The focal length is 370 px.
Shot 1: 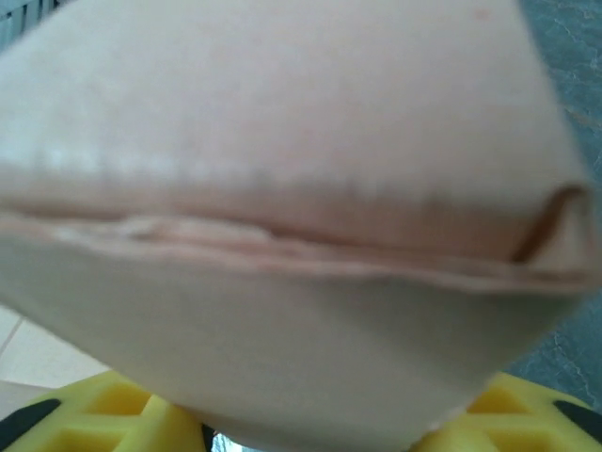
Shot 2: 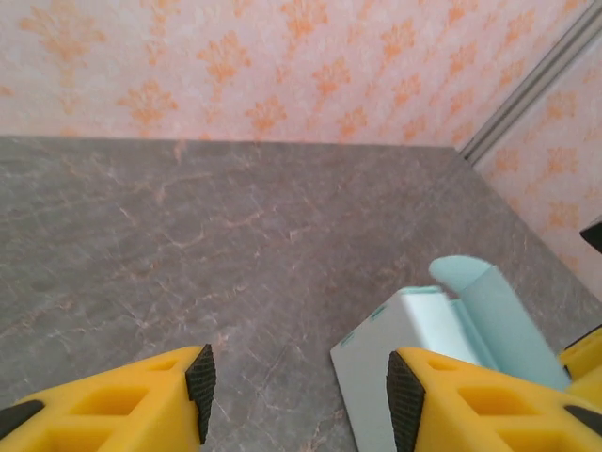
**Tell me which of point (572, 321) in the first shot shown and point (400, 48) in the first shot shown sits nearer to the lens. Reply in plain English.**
Point (400, 48) in the first shot shown, by the look of it.

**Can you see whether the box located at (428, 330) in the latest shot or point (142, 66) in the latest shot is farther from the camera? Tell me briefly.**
Probably point (142, 66) in the latest shot.

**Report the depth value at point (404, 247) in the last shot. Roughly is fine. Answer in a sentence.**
That's 459 mm.

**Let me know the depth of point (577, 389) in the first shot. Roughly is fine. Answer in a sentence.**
Its depth is about 205 mm.

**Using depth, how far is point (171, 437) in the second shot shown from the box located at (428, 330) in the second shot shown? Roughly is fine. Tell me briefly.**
Approximately 199 mm.

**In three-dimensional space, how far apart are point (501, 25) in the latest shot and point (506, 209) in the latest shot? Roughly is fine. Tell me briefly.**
Around 296 mm.

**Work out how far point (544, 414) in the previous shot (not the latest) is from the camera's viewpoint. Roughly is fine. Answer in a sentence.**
It's roughly 59 mm from the lens.

